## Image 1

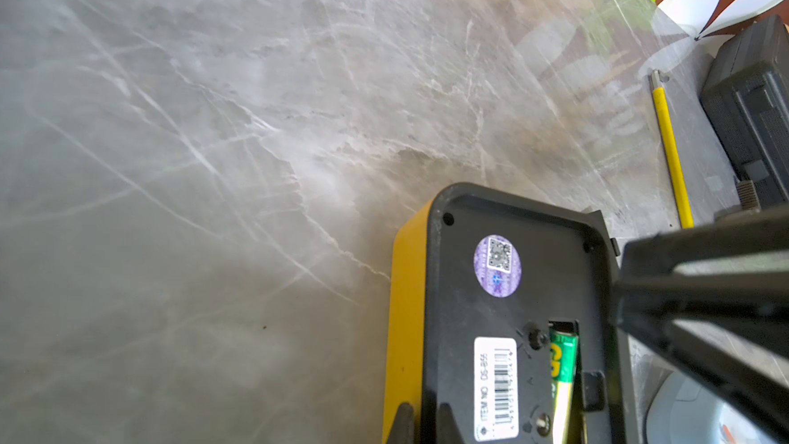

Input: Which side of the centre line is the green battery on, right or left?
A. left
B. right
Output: B
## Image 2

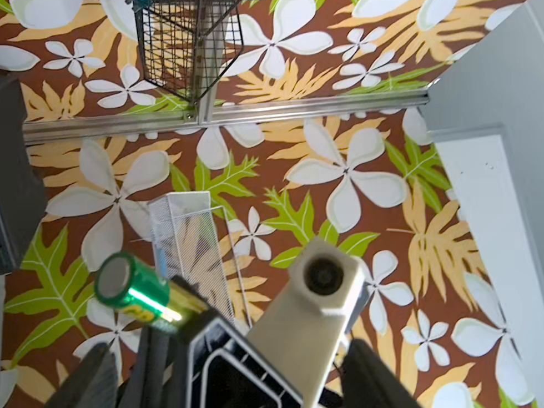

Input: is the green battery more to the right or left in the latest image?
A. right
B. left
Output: B
